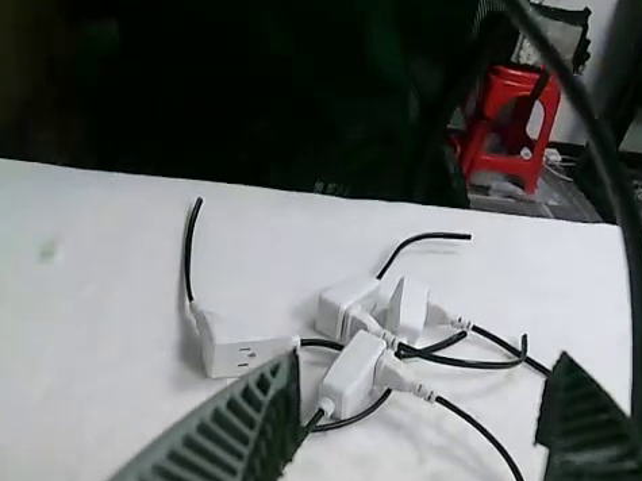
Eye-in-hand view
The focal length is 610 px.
The spot at (606, 420) and the spot at (484, 449): distance? Use inches. A rough figure will do. Say it as you would aloud.
Ten inches

camera to the spot at (606, 420) distance pls
Use inches. A rough figure will do. Say it as you would aloud.
Four inches

Hey, which is nearer the camera, the spot at (14, 477) or the spot at (484, 449)?
The spot at (14, 477)

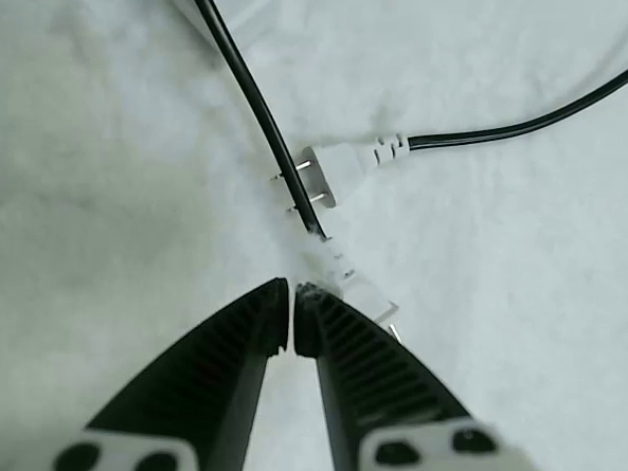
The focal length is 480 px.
The spot at (479, 233) and the white plug @ (363, 292): distance? Use inches. A rough figure will do. Say it as you would aloud.
Two inches

camera to the white plug @ (363, 292) distance pls
Use inches. A rough figure will do. Say it as you would aloud.
Seven inches

Hey, which is nearer the camera, the spot at (314, 107) or the spot at (498, 449)?
The spot at (498, 449)

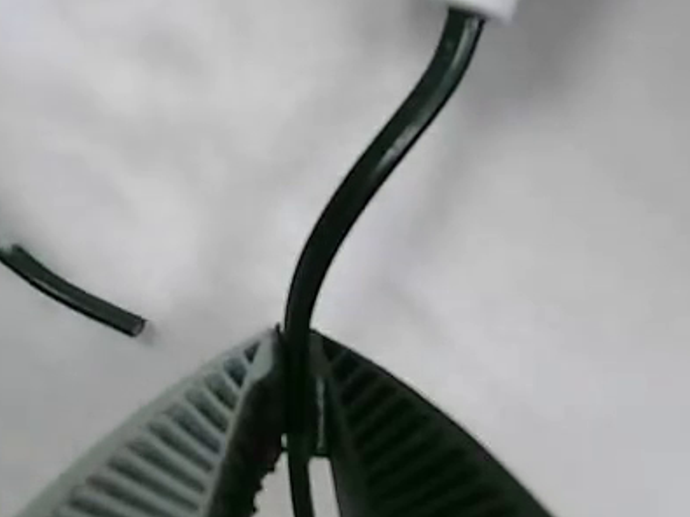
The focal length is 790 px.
The white counter @ (687, 229) and the spot at (161, 406): distance? Use inches. A rough figure will do. Say it as you would aloud.
Four inches

camera to the spot at (191, 159) distance pls
Use inches. A rough figure will do. Say it as you would aloud.
Five inches

Hey, which is nearer the camera, the white counter @ (687, 229) or the spot at (210, 465)?
The spot at (210, 465)

